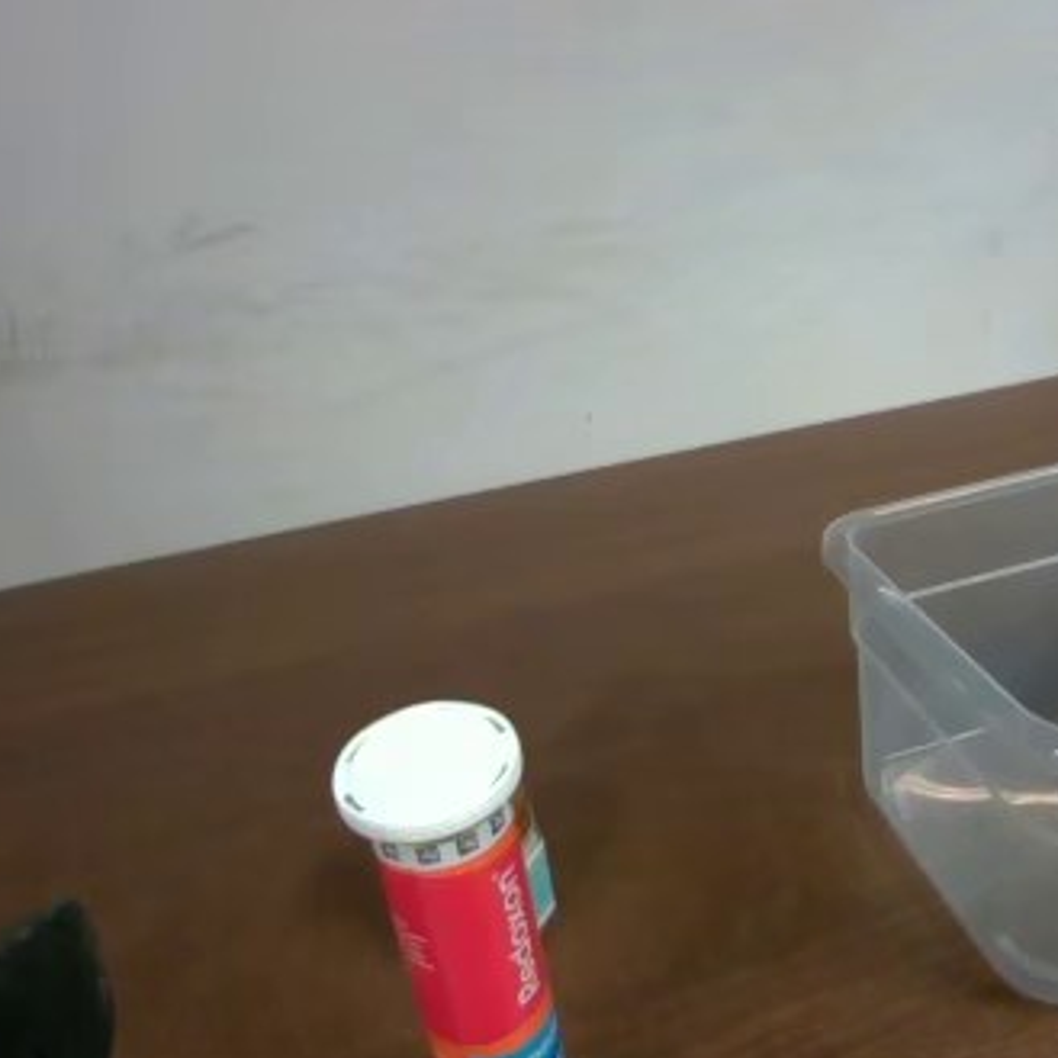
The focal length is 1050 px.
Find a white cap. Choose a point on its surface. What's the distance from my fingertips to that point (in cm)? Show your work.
Where the fingertips would meet: at (609, 951), depth ≈ 9.5 cm
White cap: at (429, 770), depth ≈ 18.3 cm
Ahead = object depth - fingertip depth = 18.3 - 9.5 = 8.8 cm
Right of the fingertips ≈ -3.2 cm
Down from the fingertips ≈ -0.1 cm
Straight-line distance = √(ahead² + right² + down²) = √(8.8² + (-3.2)² + (-0.1)²) = 9.4 cm
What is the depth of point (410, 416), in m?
0.605
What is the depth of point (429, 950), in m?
0.192
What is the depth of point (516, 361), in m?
0.606
